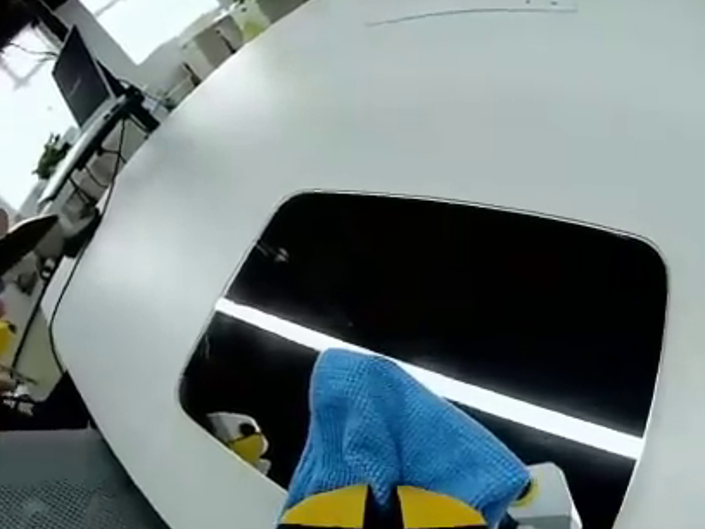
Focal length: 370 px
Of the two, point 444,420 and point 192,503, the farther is point 192,503.
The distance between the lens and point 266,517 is 13.1 cm.
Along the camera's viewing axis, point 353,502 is 8.3 cm out.
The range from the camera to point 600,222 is 14.4 cm.
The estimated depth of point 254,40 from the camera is 81.5 cm.
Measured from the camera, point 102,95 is 63.9 cm away.
